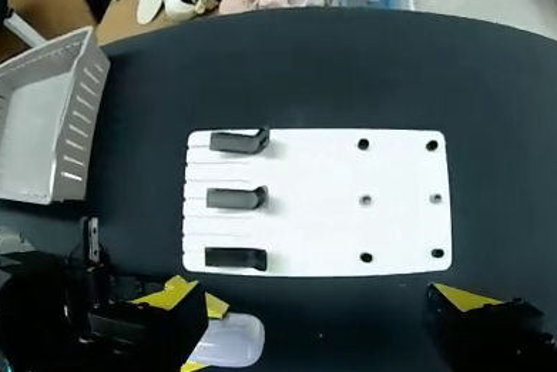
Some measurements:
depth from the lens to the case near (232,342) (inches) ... 5.5
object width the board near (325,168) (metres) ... 0.161
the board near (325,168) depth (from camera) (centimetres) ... 32.3
